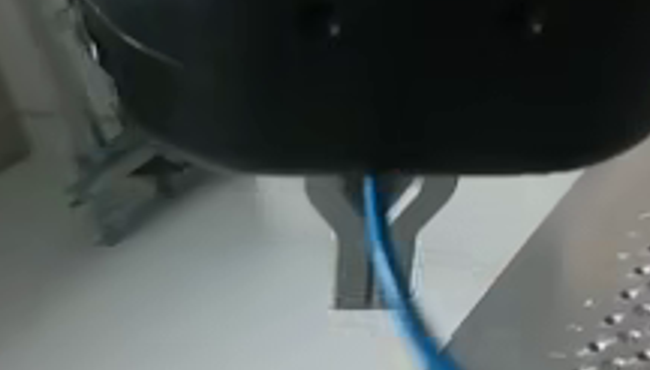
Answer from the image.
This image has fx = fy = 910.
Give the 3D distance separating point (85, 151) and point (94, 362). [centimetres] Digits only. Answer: 53.3
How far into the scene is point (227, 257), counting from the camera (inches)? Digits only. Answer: 75.5
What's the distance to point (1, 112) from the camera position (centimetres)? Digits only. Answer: 260.9
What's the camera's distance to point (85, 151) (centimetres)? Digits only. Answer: 202.6
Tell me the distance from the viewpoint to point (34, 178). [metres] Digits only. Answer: 2.557
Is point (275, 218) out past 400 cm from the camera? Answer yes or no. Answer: no
